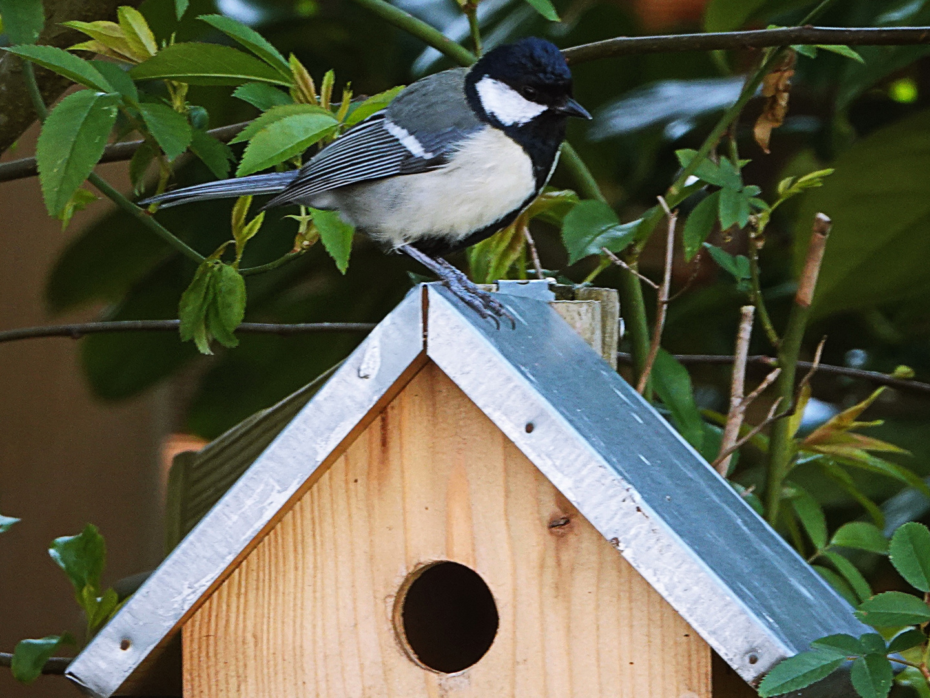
the thin twig at (661, 298) range from camera: 568 millimeters.
the great tit depth (from camera): 555 millimeters.
the galvanized metal roof trim at (620, 484) distance to camera: 447 millimeters.
